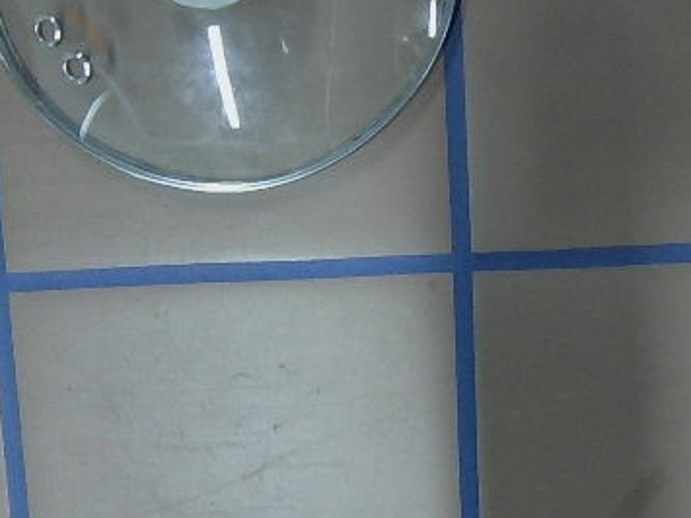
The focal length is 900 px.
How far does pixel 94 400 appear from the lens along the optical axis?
19.27 inches

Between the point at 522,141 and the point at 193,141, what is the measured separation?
0.549ft

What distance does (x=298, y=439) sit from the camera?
0.482 meters

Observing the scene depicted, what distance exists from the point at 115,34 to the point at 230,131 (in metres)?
0.074

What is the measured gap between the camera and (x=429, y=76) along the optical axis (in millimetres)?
454

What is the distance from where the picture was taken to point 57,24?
1.530ft

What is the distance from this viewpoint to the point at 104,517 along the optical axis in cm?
49.7

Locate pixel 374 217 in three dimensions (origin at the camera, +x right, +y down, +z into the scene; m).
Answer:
(0.015, -0.022, 0.464)

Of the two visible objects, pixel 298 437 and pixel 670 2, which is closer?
pixel 670 2

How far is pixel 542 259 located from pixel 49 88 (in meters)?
0.265

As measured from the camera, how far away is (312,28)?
0.456 metres

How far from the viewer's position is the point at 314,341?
0.475m

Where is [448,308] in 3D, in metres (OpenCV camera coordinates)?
(0.054, 0.026, 0.466)

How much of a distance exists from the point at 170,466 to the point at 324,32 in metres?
0.241

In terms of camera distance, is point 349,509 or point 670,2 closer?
point 670,2

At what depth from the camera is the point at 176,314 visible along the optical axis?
48.0 cm

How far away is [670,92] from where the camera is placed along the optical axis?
44.3cm

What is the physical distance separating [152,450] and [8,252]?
127mm

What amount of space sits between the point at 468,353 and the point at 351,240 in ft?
0.279

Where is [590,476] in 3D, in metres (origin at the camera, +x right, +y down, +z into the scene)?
(0.130, 0.116, 0.469)
